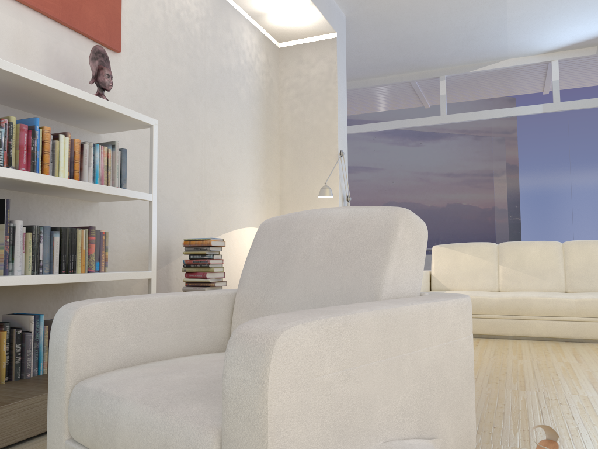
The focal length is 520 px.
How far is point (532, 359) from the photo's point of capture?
3.52 metres

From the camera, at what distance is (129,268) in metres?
3.58

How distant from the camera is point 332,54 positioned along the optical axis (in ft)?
19.1

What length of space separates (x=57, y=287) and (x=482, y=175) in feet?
41.5

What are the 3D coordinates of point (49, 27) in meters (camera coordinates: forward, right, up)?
(3.03, -1.46, 1.15)

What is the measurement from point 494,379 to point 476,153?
11.8m

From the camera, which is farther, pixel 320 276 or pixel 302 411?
pixel 320 276

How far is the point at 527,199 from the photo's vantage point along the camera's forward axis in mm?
7343

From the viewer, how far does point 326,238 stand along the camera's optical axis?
5.36 ft

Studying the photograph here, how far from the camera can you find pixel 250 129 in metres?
5.33

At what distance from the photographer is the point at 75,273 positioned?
255 cm

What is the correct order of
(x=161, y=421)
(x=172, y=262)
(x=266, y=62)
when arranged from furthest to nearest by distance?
(x=266, y=62) → (x=172, y=262) → (x=161, y=421)

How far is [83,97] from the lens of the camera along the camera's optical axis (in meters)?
2.65

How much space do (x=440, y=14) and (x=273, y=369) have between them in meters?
6.15

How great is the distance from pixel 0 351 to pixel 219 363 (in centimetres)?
134

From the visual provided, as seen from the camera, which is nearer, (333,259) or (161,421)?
(161,421)

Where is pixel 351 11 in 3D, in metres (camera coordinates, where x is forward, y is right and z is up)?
(6.04, 0.61, 2.48)

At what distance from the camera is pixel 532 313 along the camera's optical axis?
4.35 metres

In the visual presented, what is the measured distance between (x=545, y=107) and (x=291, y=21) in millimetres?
4003

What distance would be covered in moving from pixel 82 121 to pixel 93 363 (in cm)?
201

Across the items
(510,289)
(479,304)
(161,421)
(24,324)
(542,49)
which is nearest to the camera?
(161,421)

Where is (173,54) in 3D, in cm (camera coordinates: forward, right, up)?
(415, -100, 136)

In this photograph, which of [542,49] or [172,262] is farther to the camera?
[542,49]
